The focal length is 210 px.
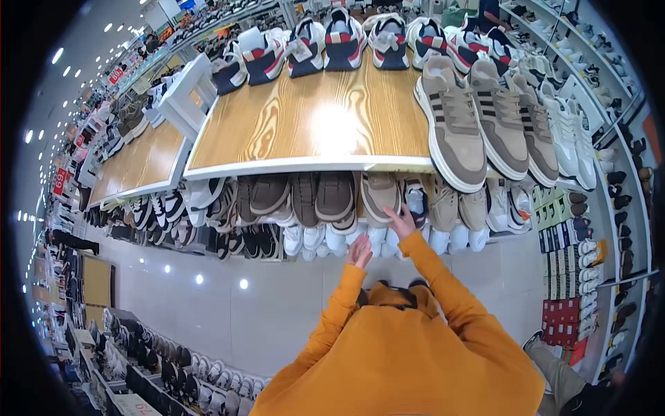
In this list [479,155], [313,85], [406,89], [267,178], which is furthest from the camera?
[267,178]

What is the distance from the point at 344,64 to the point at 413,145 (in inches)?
10.69

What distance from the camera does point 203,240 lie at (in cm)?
101.3

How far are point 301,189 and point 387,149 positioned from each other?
0.321 metres

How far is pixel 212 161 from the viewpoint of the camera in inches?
16.23

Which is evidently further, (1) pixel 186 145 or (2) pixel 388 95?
(1) pixel 186 145

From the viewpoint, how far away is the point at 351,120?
392mm

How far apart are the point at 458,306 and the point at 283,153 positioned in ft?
1.593

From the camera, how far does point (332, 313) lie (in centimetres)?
44.3

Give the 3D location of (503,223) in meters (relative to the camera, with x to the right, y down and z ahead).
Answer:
(0.571, 0.024, 0.589)

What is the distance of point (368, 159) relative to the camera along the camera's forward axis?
363mm

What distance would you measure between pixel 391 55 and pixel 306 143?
306 millimetres

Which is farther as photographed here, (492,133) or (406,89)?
(406,89)

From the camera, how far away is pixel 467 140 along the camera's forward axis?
10.89 inches

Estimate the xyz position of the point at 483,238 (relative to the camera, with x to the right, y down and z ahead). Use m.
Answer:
(0.726, 0.111, 0.909)

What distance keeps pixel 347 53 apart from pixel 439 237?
2.867 ft

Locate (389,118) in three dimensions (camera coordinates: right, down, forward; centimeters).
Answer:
(9.5, -19.6, 38.4)

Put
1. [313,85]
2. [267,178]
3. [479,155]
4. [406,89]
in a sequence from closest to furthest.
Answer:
[479,155] < [406,89] < [313,85] < [267,178]

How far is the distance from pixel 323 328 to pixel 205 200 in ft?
1.788

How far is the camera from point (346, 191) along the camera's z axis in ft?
1.900

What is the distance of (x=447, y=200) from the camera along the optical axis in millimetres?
624

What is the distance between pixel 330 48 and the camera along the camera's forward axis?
395 millimetres

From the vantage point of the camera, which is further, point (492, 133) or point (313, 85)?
point (313, 85)
